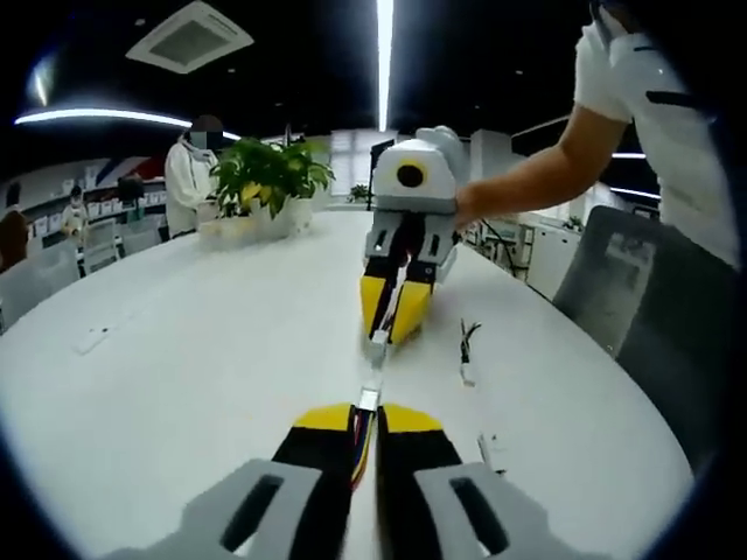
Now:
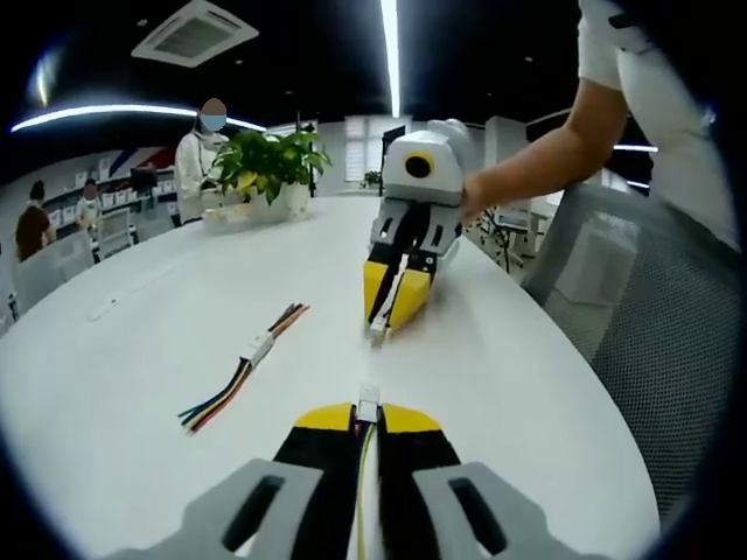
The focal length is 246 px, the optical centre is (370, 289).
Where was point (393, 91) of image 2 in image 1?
[382, 104]
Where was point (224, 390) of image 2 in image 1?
hidden
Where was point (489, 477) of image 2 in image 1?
on the gripper
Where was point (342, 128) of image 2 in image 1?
[329, 142]
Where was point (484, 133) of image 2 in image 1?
[470, 146]
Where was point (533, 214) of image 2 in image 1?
[522, 225]
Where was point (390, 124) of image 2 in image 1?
[377, 138]
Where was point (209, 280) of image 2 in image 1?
[223, 305]
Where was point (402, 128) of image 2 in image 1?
[390, 142]
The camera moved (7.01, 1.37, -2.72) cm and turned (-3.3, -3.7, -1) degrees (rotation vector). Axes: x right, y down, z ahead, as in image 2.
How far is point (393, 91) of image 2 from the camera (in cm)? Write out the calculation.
Same point in image 1: (382, 104)
Lens distortion: too large to triangulate
Depth ≈ 315.1 cm
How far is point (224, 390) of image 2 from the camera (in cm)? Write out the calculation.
Same point in image 1: hidden, so can't triangulate
Depth ≈ 12.9 cm
